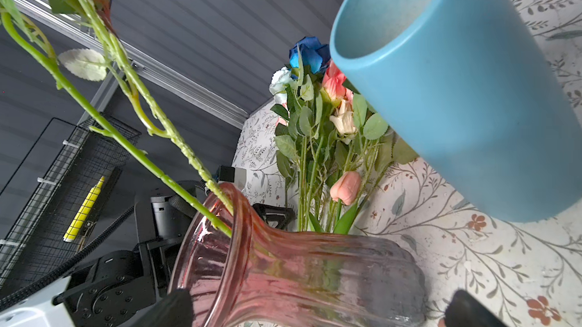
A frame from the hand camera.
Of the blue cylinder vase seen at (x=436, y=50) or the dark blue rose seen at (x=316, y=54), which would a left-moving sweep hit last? the dark blue rose
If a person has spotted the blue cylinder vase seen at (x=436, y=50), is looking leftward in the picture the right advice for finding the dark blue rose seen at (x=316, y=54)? yes
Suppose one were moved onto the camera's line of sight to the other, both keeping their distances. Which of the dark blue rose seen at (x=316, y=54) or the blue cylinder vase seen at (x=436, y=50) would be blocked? the dark blue rose
